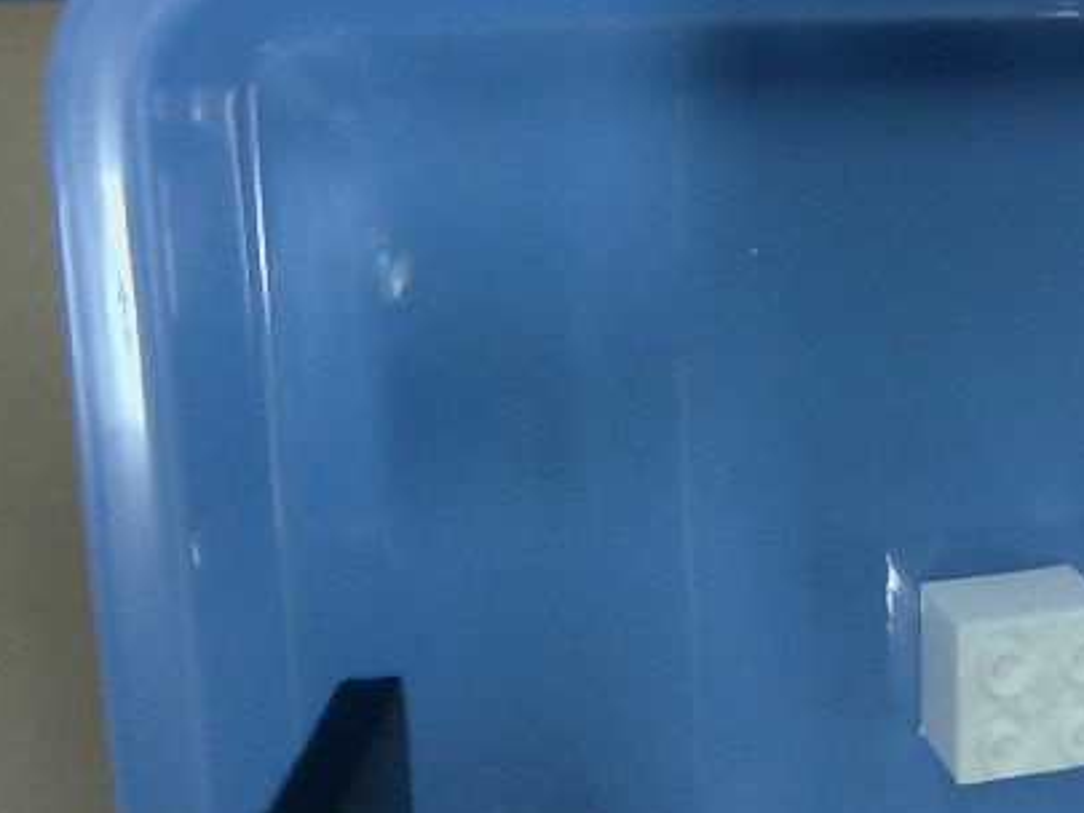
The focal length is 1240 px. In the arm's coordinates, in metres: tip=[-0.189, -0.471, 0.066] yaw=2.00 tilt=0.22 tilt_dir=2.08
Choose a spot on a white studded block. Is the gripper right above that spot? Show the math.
White studded block: at (1021, 648)
Spot straight below the gripper: (667, 529)
Gap right in the image: about 0.062 m
Gap up in the image: about -0.022 m
Image right, in the arm's axes = (cos(yaw), sin(yaw)) = (cos(2.00), sin(2.00)) = (-0.416, 0.909)
Image up, in the arm's axes = (-sin(yaw), cos(yaw)) = (-0.909, -0.416)
Move = gap right * image right + gap up * image up = 0.062 * (-0.416, 0.909) + (-0.022) * (-0.909, -0.416) = (-0.006, 0.066) m
New position = tip + move = (-0.189, -0.471) + (-0.006, 0.066) = (-0.195, -0.405) m
Distance to move = sqrt((-0.006)^2 + 0.066^2) = 0.066 m
Lined up (within 0.02 m)? 0.066 >= 0.02, so no
